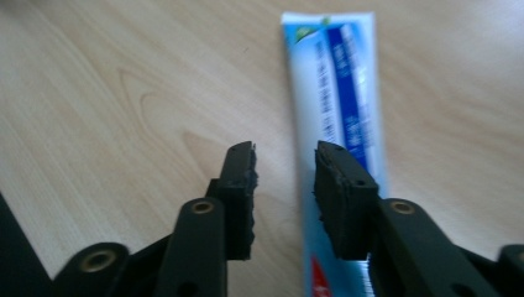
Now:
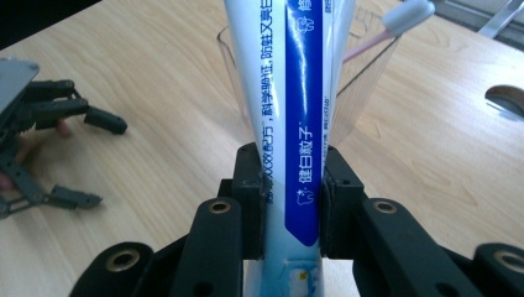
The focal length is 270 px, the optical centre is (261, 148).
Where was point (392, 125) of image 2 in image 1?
out of view
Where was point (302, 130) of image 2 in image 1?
moved
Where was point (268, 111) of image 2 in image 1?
moved
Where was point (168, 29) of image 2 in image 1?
out of view
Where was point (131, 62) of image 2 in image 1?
out of view
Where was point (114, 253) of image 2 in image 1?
on the gripper
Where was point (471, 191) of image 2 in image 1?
out of view
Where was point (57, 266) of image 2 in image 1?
[43, 31]
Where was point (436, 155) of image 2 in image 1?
out of view
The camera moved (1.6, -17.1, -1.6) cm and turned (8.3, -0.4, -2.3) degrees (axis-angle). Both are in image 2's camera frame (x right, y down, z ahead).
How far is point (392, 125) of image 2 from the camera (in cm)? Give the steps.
Match in image 1: out of view, so can't triangulate
Depth ≈ 28.2 cm
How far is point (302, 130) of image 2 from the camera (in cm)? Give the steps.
Match in image 1: it moved, so can't triangulate
Depth ≈ 7.9 cm
